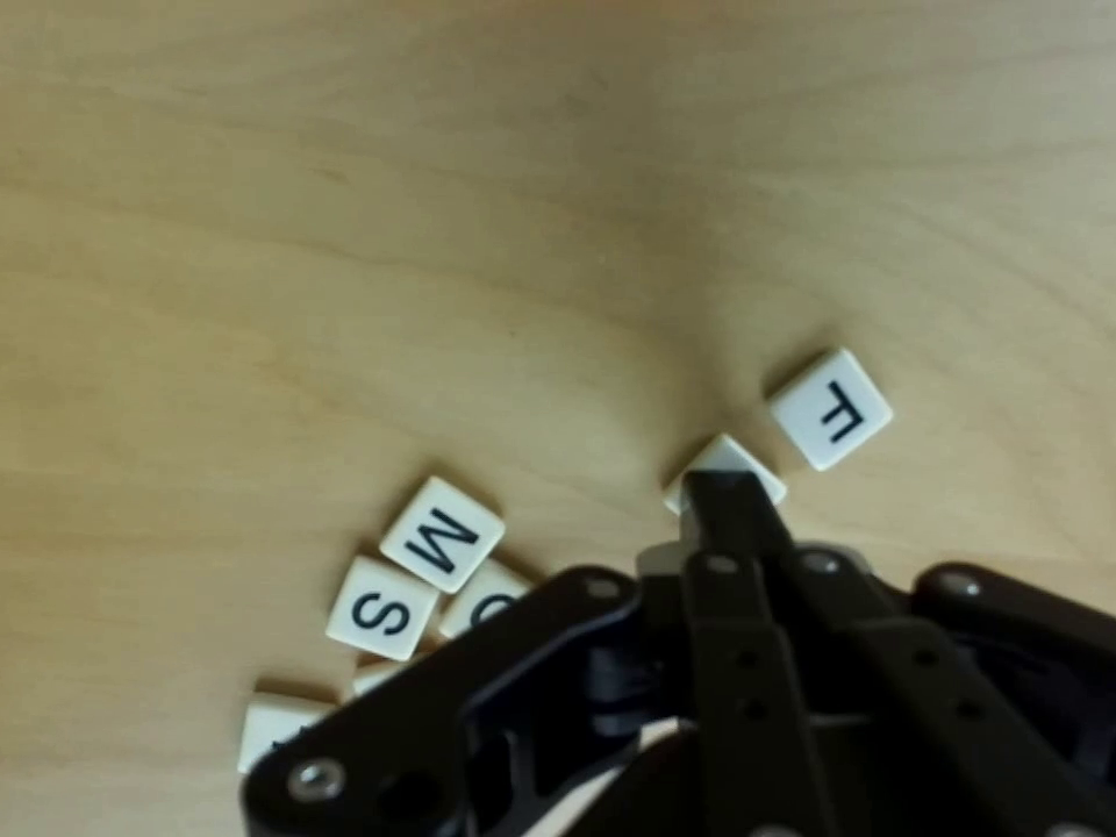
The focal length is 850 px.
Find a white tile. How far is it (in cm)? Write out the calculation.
Position in the image: (445, 533)
Endpoints: (415, 574), (472, 498)
Size in the image = sqrt((472 - 415)^2 + (574 - 498)^2) = 95 px
Physical size ≈ 1.9 cm
Depth = focal length * physical size / size in the image = 850 * 1.9 / 95 = 17.0 cm
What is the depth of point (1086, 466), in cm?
17.7
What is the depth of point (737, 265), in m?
0.158
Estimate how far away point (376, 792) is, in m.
0.084
